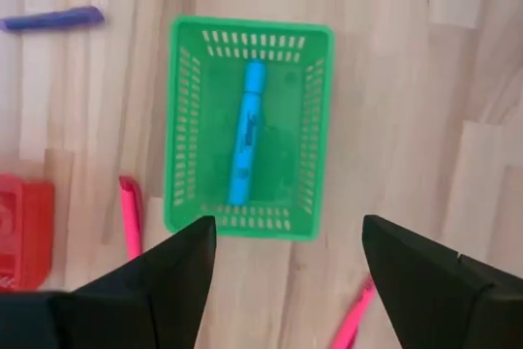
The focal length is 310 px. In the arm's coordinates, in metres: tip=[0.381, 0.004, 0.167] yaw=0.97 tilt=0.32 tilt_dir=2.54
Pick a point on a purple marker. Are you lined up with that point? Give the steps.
Purple marker: at (85, 15)
Where the gripper would land: (276, 192)
Offset right in the picture ≈ -0.161 m
Offset up in the picture ≈ 0.150 m
Picture right, in the arm's axes = (cos(yaw), sin(yaw)) = (cos(0.97), sin(0.97)) = (0.565, 0.825)
Picture up, in the arm's axes = (-sin(yaw), cos(yaw)) = (-0.825, 0.565)
Move = offset right × picture right + offset up × picture up = -0.161 × (0.565, 0.825) + 0.150 × (-0.825, 0.565) = (-0.215, -0.048) m
New position = tip + move = (0.381, 0.004) + (-0.215, -0.048) = (0.166, -0.044) m
Distance to move = √((-0.215)² + (-0.048)²) = 0.220 m
Lined up (within 0.02 m)? 0.220 ≥ 0.02, so no
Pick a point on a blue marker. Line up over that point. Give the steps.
Blue marker: at (249, 120)
Where the gripper would land: (276, 192)
Offset right in the picture ≈ -0.024 m
Offset up in the picture ≈ 0.061 m
Picture right, in the arm's axes = (cos(yaw), sin(yaw)) = (cos(0.97), sin(0.97)) = (0.565, 0.825)
Picture up, in the arm's axes = (-sin(yaw), cos(yaw)) = (-0.825, 0.565)
Move = offset right × picture right + offset up × picture up = -0.024 × (0.565, 0.825) + 0.061 × (-0.825, 0.565) = (-0.064, 0.015) m
New position = tip + move = (0.381, 0.004) + (-0.064, 0.015) = (0.317, 0.019) m
Distance to move = √((-0.064)² + 0.015²) = 0.066 m
Lined up before the move (within 0.02 m)? 0.066 ≥ 0.02, so no
